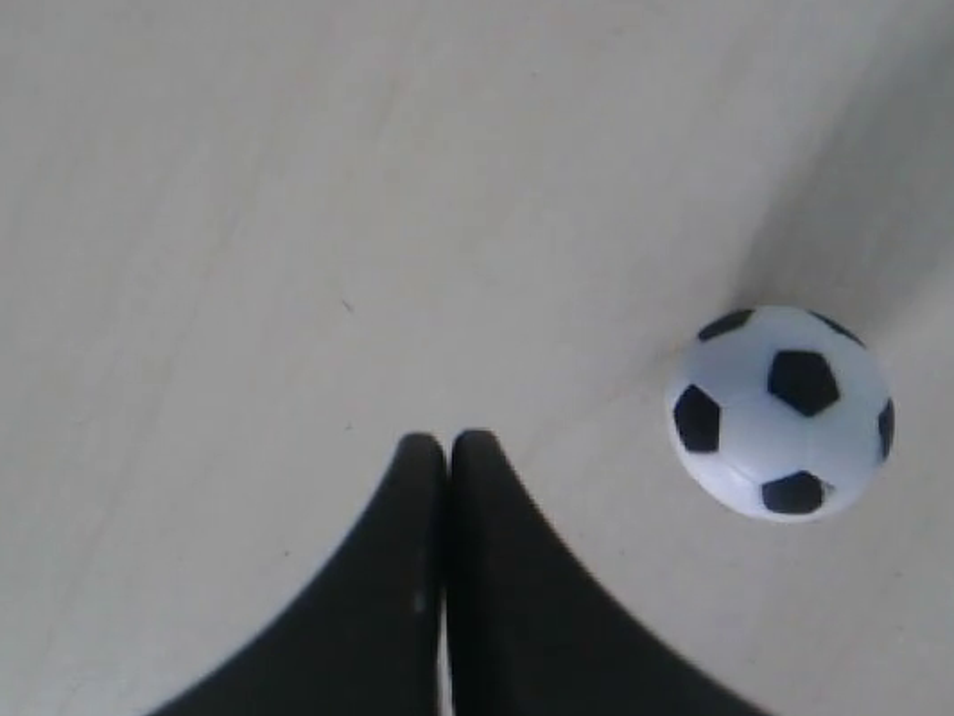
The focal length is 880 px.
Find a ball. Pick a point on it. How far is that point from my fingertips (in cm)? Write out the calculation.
Where the fingertips would meet: at (451, 498), depth: about 12.0 cm
Ball: at (780, 411), depth: about 13.4 cm
Forward = object depth - fingertip depth = 13.4 - 12.0 = 1.4 cm
Right of the fingertips: about 5.0 cm
Down from the fingertips: about -1.0 cm
Total distance = sqrt(forward^2 + right^2 + down^2) = sqrt(1.4^2 + 5.0^2 + (-1.0)^2) = 5.3 cm
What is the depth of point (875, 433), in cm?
13.5
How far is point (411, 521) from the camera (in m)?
0.091
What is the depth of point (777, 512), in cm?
13.9
